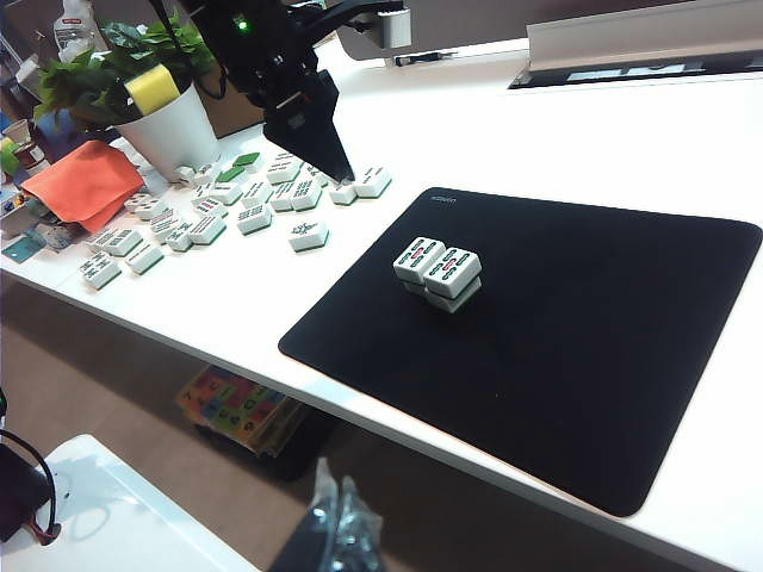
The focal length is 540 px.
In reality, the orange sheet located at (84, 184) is 6.2 inches wide.
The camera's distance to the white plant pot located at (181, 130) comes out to 36.2 inches.
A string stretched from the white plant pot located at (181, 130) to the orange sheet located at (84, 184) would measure 7.5 inches.
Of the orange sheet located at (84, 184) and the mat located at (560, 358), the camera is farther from the orange sheet.
